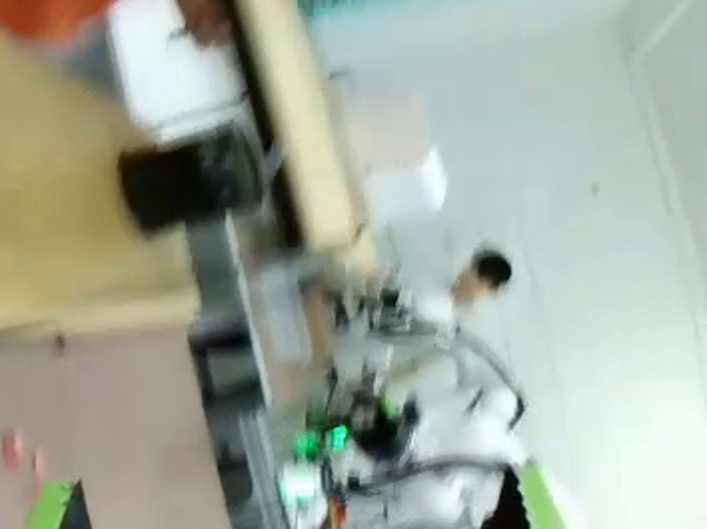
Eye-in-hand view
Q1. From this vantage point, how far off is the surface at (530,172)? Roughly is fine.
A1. I'd say 12 feet.

